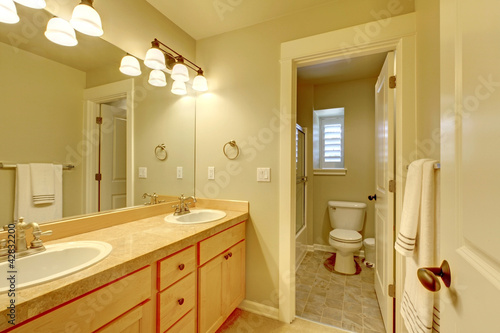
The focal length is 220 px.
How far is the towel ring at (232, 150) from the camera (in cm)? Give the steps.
Opposite edges: (231, 140), (231, 160)
Real span ≈ 18.0 cm
Span in pixels = 160 − 140 = 20 px
Depth = focal length × real span / span in pixels = 220 × 18.0 / 20 = 198.0 cm
